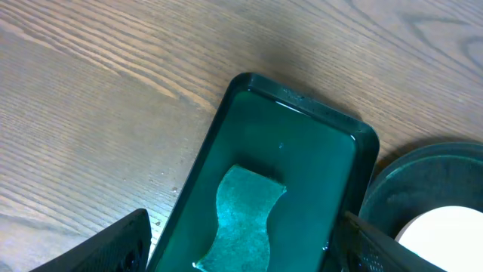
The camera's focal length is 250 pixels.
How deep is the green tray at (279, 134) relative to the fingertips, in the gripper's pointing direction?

I'd say 0.206m.

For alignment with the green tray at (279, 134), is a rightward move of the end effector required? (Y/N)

Y

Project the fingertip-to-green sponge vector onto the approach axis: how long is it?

Roughly 0.143m ahead of the tips.

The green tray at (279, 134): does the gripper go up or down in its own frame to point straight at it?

Shift down.

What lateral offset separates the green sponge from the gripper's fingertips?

Looks like 0.007m right.

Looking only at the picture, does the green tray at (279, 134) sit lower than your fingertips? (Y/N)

N.

